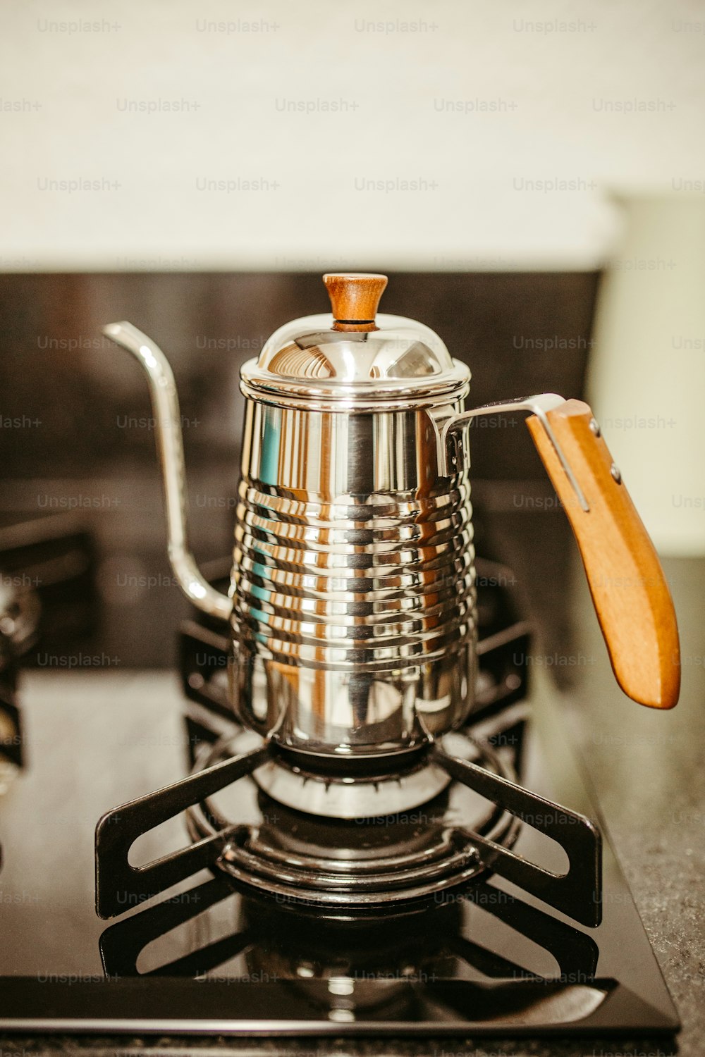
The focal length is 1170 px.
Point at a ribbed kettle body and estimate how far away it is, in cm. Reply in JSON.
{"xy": [351, 580], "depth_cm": 47.3}
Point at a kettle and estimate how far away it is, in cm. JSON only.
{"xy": [387, 536], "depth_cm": 47.5}
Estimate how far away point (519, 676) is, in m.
0.64
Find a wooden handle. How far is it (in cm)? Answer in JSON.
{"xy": [615, 558], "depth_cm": 44.4}
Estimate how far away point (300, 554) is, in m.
0.48
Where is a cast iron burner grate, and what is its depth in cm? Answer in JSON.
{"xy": [354, 841], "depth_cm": 49.5}
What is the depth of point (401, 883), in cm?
47.1
